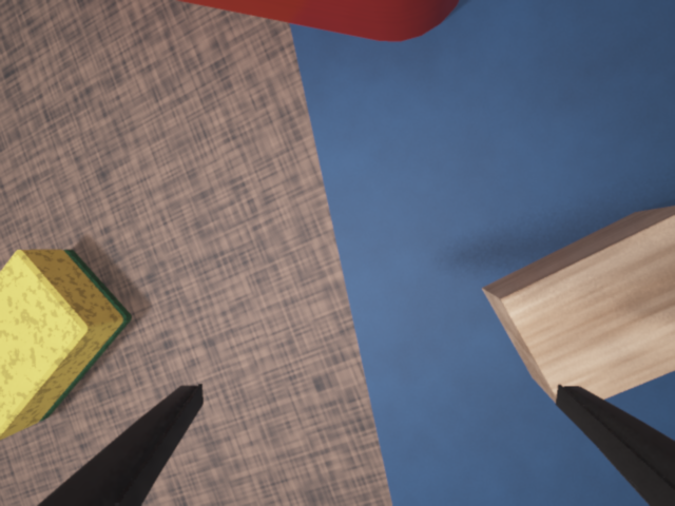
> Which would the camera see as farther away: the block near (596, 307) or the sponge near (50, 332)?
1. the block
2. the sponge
2
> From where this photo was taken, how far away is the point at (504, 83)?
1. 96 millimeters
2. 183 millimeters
2
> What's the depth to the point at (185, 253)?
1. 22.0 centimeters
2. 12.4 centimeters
1
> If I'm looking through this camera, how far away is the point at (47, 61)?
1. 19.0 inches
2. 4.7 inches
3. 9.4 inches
3
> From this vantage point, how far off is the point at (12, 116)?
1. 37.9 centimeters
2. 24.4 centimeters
2
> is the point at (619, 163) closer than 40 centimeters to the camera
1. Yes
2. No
1
